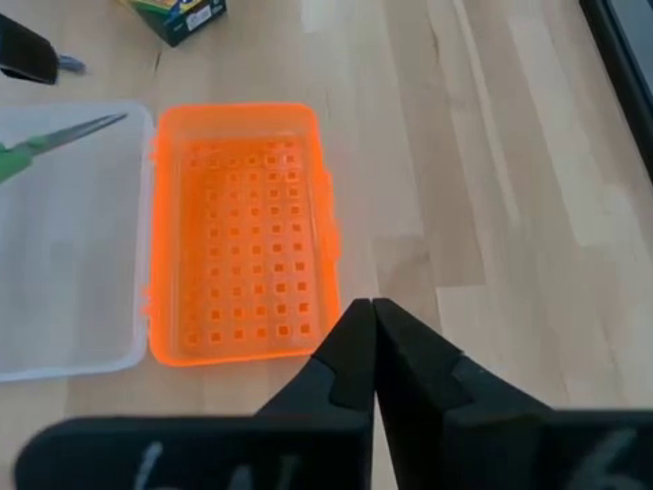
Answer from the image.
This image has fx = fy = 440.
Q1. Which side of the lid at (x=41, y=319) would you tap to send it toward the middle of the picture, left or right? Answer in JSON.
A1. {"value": "left"}

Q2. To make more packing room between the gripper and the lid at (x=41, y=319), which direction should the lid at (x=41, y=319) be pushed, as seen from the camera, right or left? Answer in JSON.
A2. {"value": "left"}

